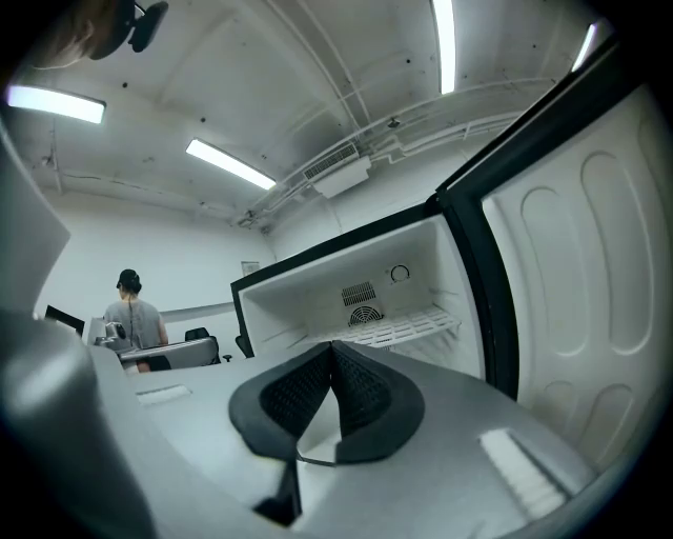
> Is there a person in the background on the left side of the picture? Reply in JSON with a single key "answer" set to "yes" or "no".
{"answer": "yes"}
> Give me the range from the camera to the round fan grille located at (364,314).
Approximately 40 cm.
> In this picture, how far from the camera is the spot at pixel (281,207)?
It's 328 cm away.
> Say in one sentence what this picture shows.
A wide-angle view from a gripper's camera shows its dark jaws in front of an open, empty fridge or freezer compartment in a white room.
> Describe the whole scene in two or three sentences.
The photo has a round, fisheye look, with a gripper's black jaws at the bottom centre and a white-lined cabinet with a dark frame standing open behind them, its door swung out to the right. The room has white walls, pipes near the ceiling and long bright lights overhead. On the left, someone with a dark cap and a grey sleeveless top is facing away from the camera.
